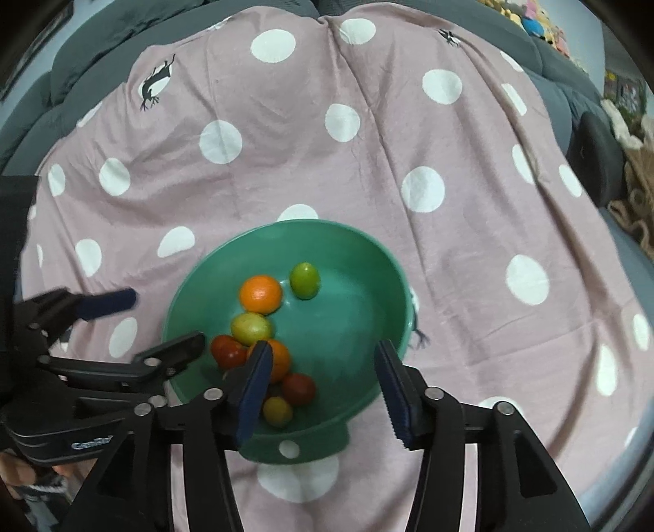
Shifting the green fruit @ (305, 278) onto where the pink spotted cloth @ (364, 119) is means going, along the camera's axes, 0.083 m right, 0.260 m up and 0.093 m forward.
Carrying the pink spotted cloth @ (364, 119) to the lime @ (250, 327) means a horizontal move to the left in the frame.
The vertical direction in the picture that takes the pink spotted cloth @ (364, 119) to the red tomato @ (298, 386) is down.
